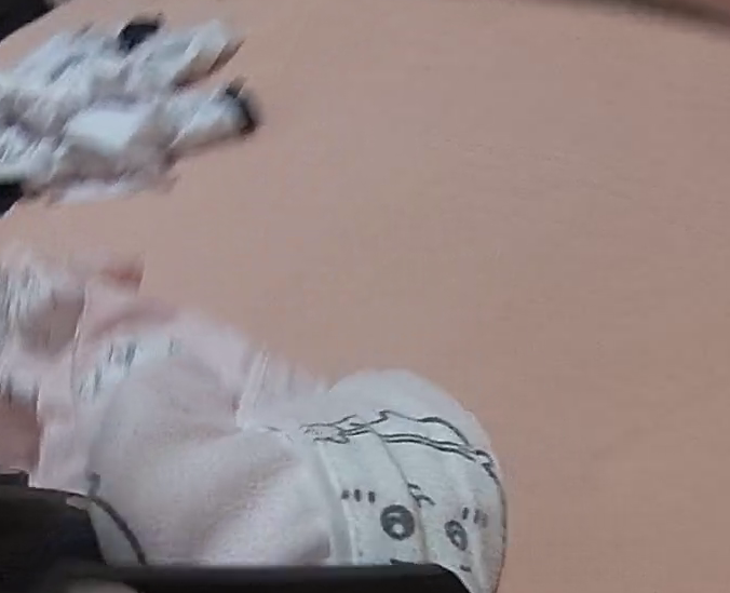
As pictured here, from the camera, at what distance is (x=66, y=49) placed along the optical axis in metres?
0.656

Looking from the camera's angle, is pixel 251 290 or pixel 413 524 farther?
pixel 251 290

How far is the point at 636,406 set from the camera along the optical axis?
28.1 centimetres

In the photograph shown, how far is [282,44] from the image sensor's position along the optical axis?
66.5cm

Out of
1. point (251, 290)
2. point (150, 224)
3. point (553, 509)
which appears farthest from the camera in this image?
point (150, 224)

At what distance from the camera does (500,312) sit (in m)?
0.339

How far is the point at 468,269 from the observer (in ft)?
1.202

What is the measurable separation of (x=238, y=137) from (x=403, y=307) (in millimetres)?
252

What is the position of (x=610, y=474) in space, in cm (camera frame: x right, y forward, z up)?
(10.2, 25.6, -7.1)

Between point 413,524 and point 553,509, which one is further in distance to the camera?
point 553,509

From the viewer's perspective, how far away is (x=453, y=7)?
2.280 feet

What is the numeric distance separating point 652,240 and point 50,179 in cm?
46.7

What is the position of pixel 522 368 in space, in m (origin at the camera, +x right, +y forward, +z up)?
(0.074, 0.307, -0.033)

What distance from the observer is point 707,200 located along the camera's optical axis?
1.301 feet

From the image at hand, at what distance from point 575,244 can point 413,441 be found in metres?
0.293

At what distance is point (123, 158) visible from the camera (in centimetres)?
51.1

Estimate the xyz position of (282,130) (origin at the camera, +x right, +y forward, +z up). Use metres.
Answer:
(-0.066, 0.521, 0.134)

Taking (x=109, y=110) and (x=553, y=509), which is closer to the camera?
(x=553, y=509)

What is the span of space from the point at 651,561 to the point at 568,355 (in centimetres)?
11.2

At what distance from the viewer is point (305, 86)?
575mm

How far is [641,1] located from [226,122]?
0.498 m

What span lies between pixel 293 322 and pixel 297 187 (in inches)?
5.26

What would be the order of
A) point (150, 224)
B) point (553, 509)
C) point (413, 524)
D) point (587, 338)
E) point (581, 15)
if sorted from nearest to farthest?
point (413, 524) < point (553, 509) < point (587, 338) < point (150, 224) < point (581, 15)
